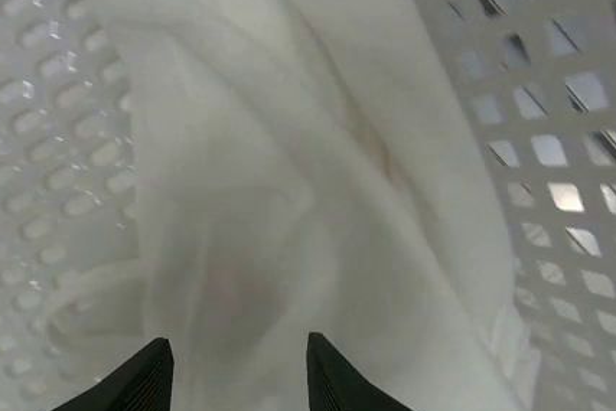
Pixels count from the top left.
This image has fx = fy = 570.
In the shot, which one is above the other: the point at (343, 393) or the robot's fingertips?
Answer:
The robot's fingertips.
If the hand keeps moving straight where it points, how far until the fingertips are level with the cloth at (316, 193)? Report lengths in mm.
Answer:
38
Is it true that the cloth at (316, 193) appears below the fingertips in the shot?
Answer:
No.
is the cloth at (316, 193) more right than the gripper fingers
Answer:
Yes.
